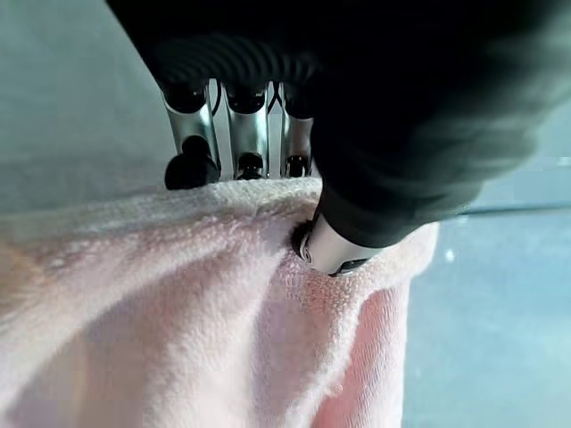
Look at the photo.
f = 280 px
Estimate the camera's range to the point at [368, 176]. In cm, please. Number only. 6
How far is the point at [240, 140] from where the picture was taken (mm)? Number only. 156
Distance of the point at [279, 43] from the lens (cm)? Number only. 6
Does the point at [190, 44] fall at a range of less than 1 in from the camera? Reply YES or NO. NO
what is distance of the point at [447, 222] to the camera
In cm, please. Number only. 29
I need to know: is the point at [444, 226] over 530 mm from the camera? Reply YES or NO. NO
